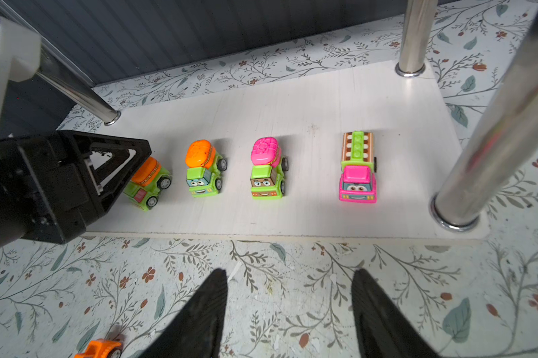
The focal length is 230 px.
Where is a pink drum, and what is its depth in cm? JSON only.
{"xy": [266, 152], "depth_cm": 20.4}
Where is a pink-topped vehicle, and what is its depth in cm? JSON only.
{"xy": [358, 185], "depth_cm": 17.3}
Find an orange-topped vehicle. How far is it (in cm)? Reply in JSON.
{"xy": [152, 178], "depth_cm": 24.5}
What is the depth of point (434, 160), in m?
0.191
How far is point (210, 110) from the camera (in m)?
0.321
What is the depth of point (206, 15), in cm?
49.9
